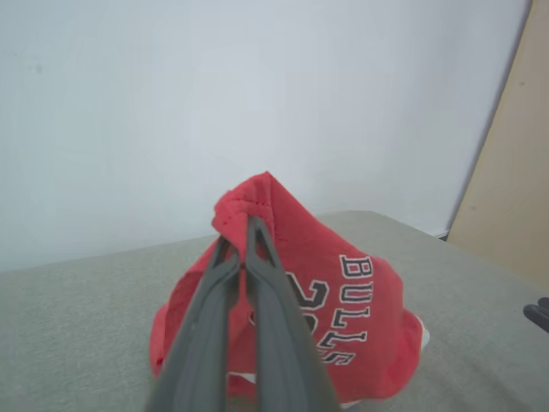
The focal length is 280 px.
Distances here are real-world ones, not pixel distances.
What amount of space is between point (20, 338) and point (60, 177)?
0.320 m

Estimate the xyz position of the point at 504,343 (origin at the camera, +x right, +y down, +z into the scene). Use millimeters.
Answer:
(264, 158, 329)

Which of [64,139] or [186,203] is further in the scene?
[186,203]

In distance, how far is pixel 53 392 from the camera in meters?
0.172

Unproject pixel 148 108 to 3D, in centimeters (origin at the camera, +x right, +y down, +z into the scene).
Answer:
(-23.1, -18.1, 48.8)

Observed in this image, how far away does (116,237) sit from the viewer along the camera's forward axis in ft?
1.701

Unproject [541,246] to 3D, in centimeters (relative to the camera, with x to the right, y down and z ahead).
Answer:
(80.3, 12.2, 89.0)

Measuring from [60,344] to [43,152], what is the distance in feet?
1.158

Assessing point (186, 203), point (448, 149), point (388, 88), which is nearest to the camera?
point (186, 203)

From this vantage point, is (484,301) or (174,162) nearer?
(484,301)

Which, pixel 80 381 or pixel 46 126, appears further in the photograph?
pixel 46 126

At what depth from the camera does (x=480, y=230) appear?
1.094 meters

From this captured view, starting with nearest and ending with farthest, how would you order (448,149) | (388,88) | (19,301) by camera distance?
(19,301)
(388,88)
(448,149)

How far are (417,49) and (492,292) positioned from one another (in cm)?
70.3

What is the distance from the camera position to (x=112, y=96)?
44.7cm

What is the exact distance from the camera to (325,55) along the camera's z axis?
0.673 m

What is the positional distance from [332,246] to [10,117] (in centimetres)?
52.1

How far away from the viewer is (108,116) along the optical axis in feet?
1.484

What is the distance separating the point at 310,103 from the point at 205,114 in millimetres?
273

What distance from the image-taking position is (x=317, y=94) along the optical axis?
2.289ft

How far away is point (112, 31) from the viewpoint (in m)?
0.419

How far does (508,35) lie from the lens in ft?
3.406

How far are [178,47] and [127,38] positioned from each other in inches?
3.46
